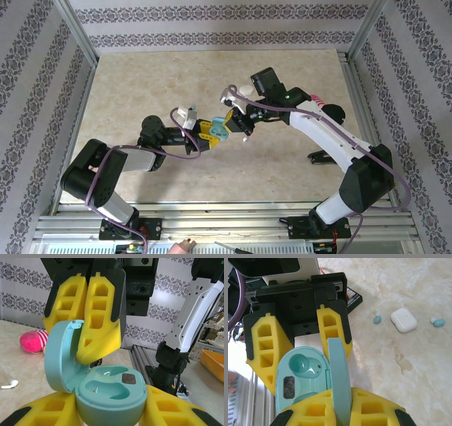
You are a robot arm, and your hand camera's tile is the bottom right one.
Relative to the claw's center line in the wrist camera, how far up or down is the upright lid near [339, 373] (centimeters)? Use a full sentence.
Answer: On the wrist cam picture, the upright lid near [339, 373] is away from where the fingers aim, vertically, by 3 centimetres up.
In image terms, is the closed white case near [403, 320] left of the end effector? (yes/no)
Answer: No.
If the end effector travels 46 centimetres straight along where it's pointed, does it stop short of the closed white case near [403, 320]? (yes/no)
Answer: No.
